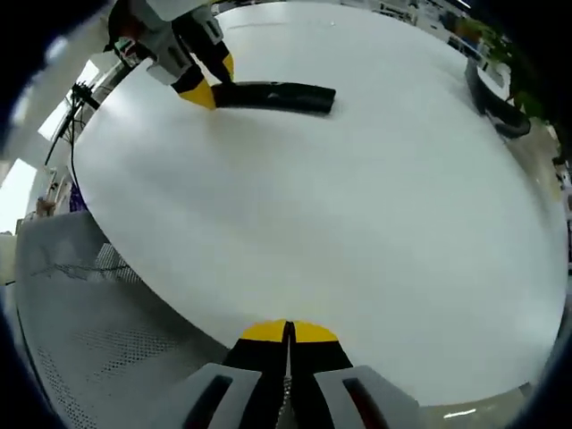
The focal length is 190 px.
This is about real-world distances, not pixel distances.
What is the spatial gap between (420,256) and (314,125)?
0.470 ft

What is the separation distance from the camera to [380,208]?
130 mm

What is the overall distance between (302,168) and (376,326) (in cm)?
13.3

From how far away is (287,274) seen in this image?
127 millimetres

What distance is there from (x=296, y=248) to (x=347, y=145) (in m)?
0.097

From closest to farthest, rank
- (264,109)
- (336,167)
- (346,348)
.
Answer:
(346,348) < (336,167) < (264,109)

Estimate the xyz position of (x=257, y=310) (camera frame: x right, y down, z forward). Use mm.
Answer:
(-21, 56, 124)

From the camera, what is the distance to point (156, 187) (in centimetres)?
15.5

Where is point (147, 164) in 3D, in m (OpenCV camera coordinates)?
(-0.163, -0.078, 0.165)

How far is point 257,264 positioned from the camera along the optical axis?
13.0 centimetres

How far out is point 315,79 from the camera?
166 mm

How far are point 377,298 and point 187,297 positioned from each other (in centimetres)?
14.5

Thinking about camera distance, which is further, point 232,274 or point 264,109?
point 264,109

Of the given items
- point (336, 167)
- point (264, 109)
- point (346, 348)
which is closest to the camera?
point (346, 348)

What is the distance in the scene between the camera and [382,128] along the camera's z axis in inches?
5.68

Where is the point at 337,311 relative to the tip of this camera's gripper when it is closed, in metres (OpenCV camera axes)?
(0.023, 0.000, -0.009)

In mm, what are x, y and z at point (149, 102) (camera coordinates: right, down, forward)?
(-241, -225, 203)

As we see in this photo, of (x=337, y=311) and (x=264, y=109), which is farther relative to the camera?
(x=264, y=109)

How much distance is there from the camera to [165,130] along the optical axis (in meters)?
0.173

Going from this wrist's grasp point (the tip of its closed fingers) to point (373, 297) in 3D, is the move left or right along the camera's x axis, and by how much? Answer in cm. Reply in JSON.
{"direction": "right", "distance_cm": 4.9}

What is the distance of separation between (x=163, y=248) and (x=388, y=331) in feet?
0.643

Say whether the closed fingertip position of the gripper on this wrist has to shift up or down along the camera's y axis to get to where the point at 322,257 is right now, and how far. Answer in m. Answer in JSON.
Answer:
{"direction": "up", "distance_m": 0.037}

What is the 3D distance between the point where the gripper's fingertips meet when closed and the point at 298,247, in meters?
0.044

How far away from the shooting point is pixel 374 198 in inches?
5.18

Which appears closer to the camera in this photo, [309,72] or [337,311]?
[337,311]

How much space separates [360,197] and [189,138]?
0.178m

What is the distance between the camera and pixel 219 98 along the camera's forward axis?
16.1 centimetres
